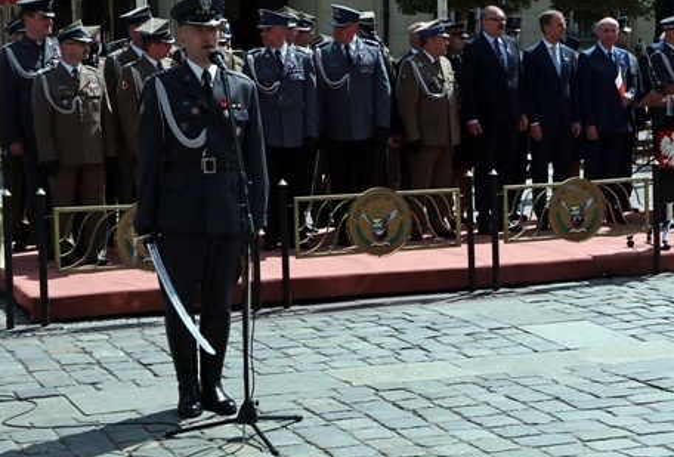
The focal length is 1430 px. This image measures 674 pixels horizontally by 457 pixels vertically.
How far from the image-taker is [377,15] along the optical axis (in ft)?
108

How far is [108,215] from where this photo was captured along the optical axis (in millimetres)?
11271

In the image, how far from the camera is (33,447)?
707cm

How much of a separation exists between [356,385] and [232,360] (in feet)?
3.48

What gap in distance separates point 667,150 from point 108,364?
5861mm

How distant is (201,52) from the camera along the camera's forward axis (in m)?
7.50

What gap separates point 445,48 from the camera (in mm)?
13583

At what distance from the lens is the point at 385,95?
13.1 m

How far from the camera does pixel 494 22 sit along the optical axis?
13.4 m

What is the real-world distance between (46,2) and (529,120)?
468 cm

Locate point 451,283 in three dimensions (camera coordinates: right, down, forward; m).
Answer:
(0.92, 0.44, 11.47)

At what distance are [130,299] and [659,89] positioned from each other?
565cm

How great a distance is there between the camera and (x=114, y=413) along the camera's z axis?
7.71 metres

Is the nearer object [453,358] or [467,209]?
[453,358]

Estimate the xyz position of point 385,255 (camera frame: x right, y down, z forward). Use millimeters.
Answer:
(389, 216, 11582)

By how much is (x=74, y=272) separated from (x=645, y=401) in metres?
5.10

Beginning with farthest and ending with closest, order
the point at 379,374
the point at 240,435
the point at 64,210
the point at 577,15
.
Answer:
the point at 577,15 > the point at 64,210 > the point at 379,374 > the point at 240,435

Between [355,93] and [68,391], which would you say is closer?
[68,391]

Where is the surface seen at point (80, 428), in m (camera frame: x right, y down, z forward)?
(-1.32, 1.03, 7.42)

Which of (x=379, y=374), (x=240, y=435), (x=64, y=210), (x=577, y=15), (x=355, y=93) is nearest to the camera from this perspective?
(x=240, y=435)

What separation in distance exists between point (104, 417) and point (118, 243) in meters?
3.26

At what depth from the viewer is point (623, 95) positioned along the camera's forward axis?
14.1m
